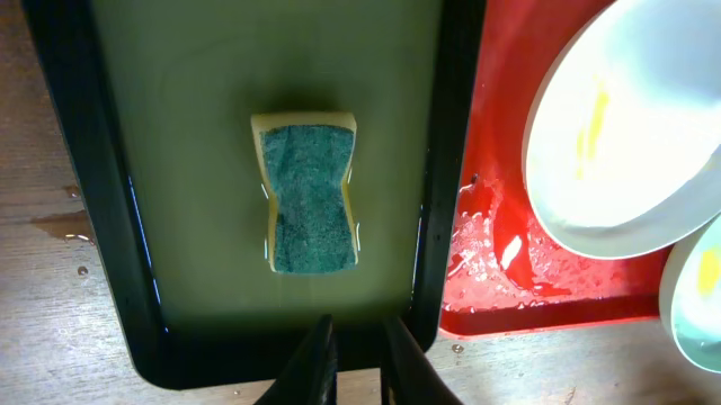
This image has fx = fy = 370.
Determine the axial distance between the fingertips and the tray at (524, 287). The axial distance from the jaws to the tray at (524, 287) is 16.1 cm.
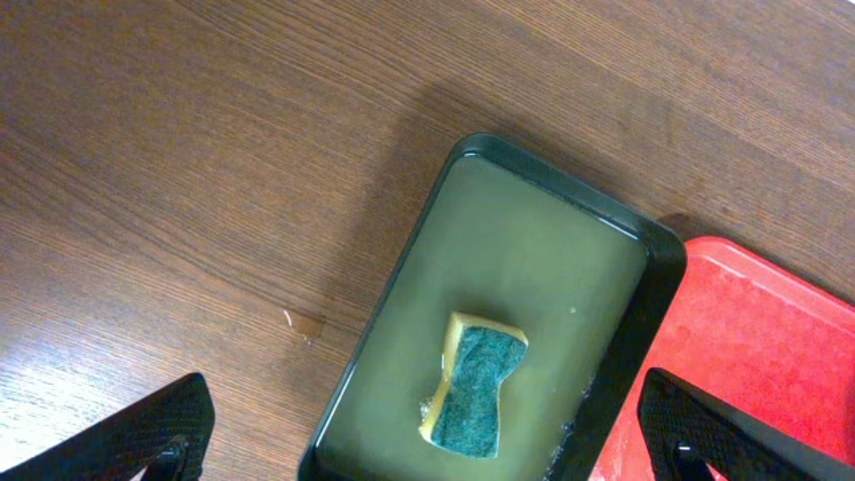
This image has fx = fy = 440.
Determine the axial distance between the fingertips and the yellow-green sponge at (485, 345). The axial distance from the jaws to the yellow-green sponge at (485, 345) is 16.8 cm.
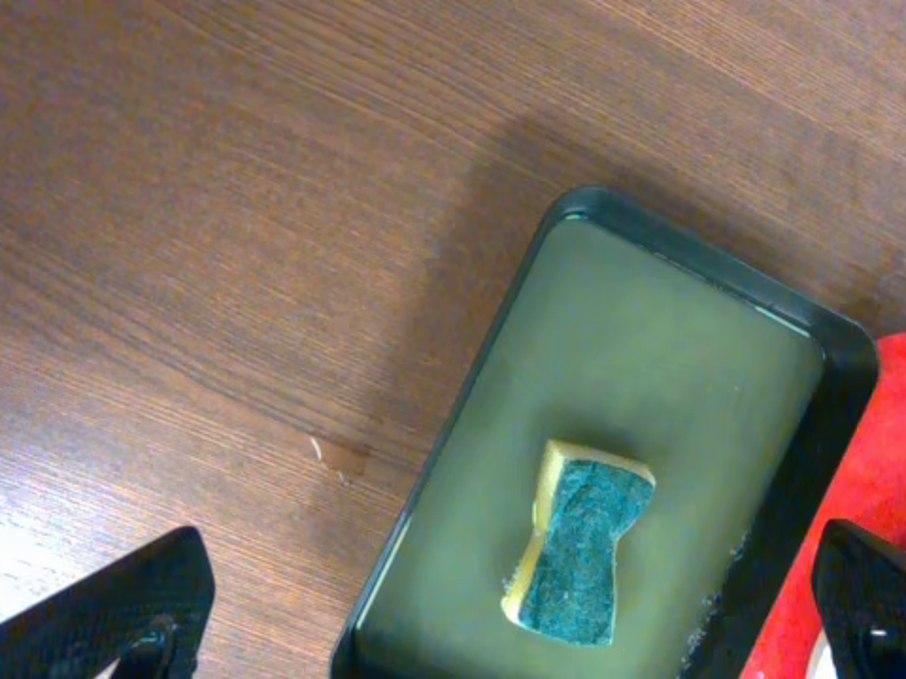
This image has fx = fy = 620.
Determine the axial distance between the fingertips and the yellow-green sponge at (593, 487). The axial distance from the jaws to the yellow-green sponge at (593, 487) is 16.8 cm.
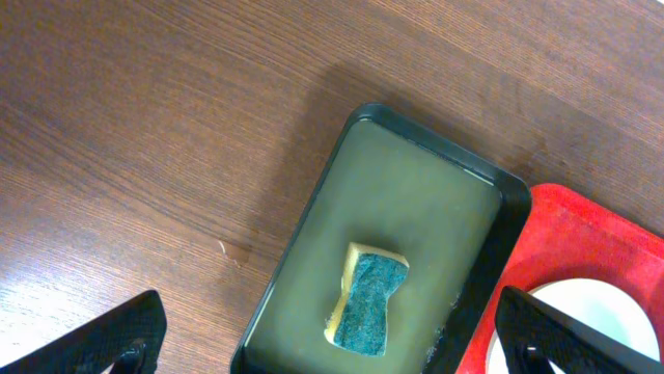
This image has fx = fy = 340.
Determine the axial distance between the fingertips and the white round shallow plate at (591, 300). The axial distance from the jaws to the white round shallow plate at (591, 300) is 19.6 cm.
